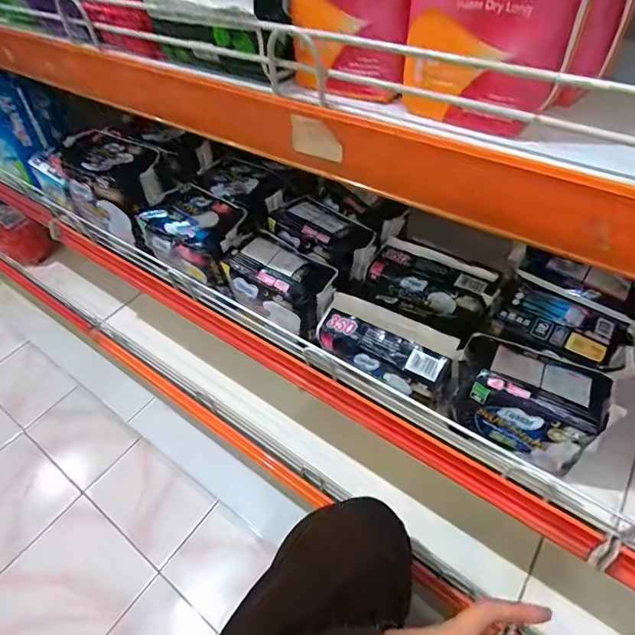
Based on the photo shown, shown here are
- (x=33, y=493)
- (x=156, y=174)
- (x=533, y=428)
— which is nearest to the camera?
(x=533, y=428)

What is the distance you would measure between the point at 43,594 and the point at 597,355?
4.289 feet

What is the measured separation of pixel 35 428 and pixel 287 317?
3.707 ft

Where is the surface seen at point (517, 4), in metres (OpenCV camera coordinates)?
(0.092, -0.144, 0.198)

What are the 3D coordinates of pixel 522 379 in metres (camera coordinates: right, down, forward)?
(0.177, 0.054, 0.372)

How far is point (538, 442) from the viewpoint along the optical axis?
0.370 metres

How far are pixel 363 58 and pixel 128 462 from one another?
1169 millimetres

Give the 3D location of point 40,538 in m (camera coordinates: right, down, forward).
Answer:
(-0.667, 0.534, 1.044)

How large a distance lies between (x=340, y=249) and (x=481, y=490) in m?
0.303

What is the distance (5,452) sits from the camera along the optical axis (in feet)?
3.929

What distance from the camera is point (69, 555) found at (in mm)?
1076

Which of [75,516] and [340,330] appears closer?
[340,330]

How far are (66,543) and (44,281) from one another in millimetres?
652

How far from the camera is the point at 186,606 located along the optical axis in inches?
43.64

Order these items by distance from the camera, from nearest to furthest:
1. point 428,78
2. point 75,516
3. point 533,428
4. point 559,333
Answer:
point 428,78 → point 533,428 → point 559,333 → point 75,516

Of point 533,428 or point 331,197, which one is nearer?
point 533,428

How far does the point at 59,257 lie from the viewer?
3.423ft

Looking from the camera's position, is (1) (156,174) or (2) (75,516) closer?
(1) (156,174)

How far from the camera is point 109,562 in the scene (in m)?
1.123

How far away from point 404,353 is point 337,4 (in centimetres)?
28.6

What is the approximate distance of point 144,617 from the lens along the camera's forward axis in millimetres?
1082

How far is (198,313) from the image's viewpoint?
63.2 cm

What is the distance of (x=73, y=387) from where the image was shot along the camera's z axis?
127.8cm
